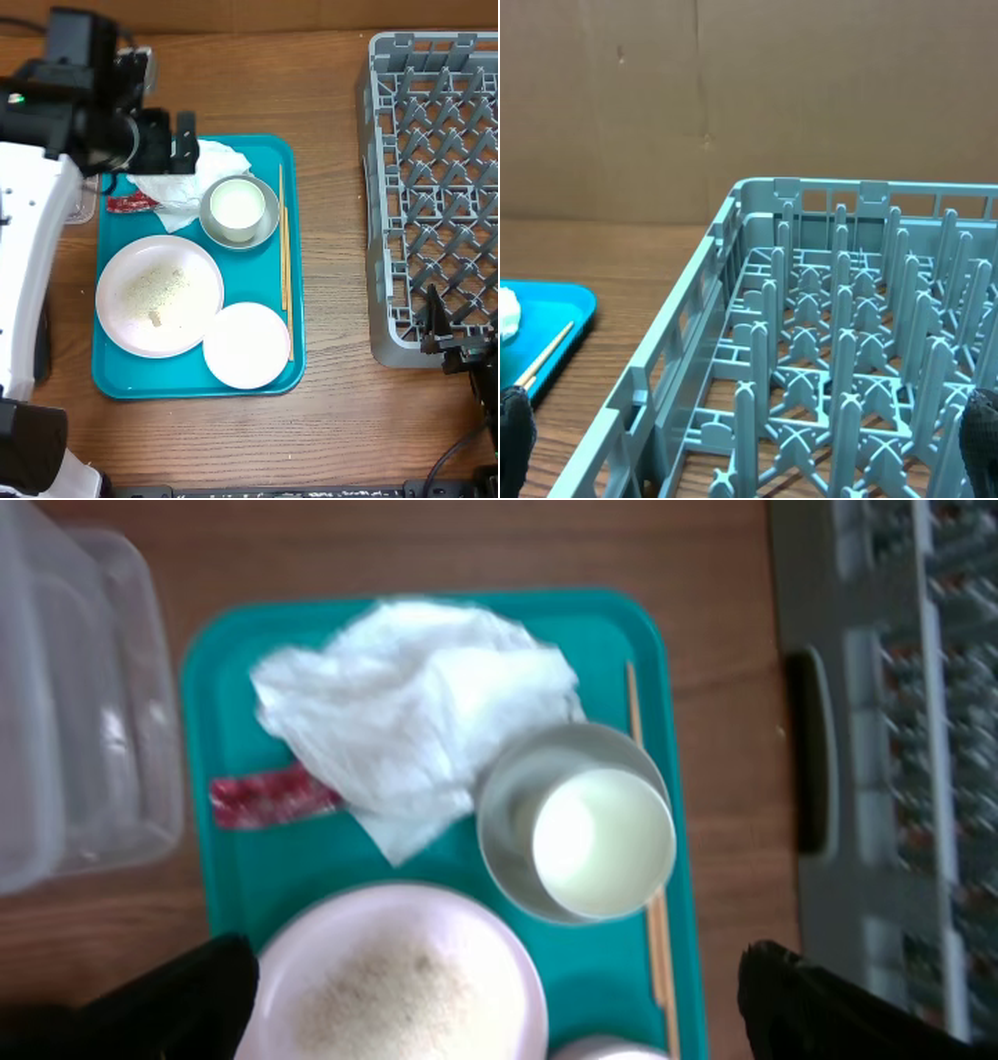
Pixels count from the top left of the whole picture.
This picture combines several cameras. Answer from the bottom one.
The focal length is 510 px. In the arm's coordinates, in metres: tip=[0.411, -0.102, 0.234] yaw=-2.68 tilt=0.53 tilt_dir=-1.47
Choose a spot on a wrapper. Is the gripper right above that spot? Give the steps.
Wrapper: at (274, 796)
Where the gripper would land: (424, 845)
Offset right in the picture ≈ -0.088 m
Offset up in the picture ≈ 0.029 m
Picture right, in the arm's axes = (cos(yaw), sin(yaw)) = (cos(-2.68), sin(-2.68)) = (-0.895, -0.445)
Picture up, in the arm's axes = (-sin(yaw), cos(yaw)) = (0.445, -0.895)
Move = offset right * picture right + offset up * picture up = -0.088 * (-0.895, -0.445) + 0.029 * (0.445, -0.895) = (0.092, 0.013) m
New position = tip + move = (0.411, -0.102) + (0.092, 0.013) = (0.503, -0.089) m
Distance to move = sqrt(0.092^2 + 0.013^2) = 0.093 m
Lined up (within 0.02 m)? 0.093 >= 0.02, so no
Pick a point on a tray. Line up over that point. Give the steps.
Tray: at (600, 632)
Where the gripper would land: (424, 845)
Offset right in the picture ≈ 0.116 m
Offset up in the picture ≈ 0.143 m
Picture right, in the arm's axes = (cos(yaw), sin(yaw)) = (cos(-2.68), sin(-2.68)) = (-0.895, -0.445)
Picture up, in the arm's axes = (-sin(yaw), cos(yaw)) = (0.445, -0.895)
Move = offset right * picture right + offset up * picture up = 0.116 * (-0.895, -0.445) + 0.143 * (0.445, -0.895) = (-0.040, -0.180) m
New position = tip + move = (0.411, -0.102) + (-0.040, -0.180) = (0.371, -0.282) m
Distance to move = sqrt((-0.040)^2 + (-0.180)^2) = 0.184 m
Already lined up (within 0.02 m)? 0.184 >= 0.02, so no
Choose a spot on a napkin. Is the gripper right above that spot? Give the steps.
Napkin: at (409, 718)
Where the gripper would land: (424, 845)
Offset right in the picture ≈ -0.011 m
Offset up in the picture ≈ 0.078 m
Picture right, in the arm's axes = (cos(yaw), sin(yaw)) = (cos(-2.68), sin(-2.68)) = (-0.895, -0.445)
Picture up, in the arm's axes = (-sin(yaw), cos(yaw)) = (0.445, -0.895)
Move = offset right * picture right + offset up * picture up = -0.011 * (-0.895, -0.445) + 0.078 * (0.445, -0.895) = (0.045, -0.065) m
New position = tip + move = (0.411, -0.102) + (0.045, -0.065) = (0.456, -0.167) m
Distance to move = sqrt(0.045^2 + (-0.065)^2) = 0.079 m
Lined up (within 0.02 m)? 0.079 >= 0.02, so no
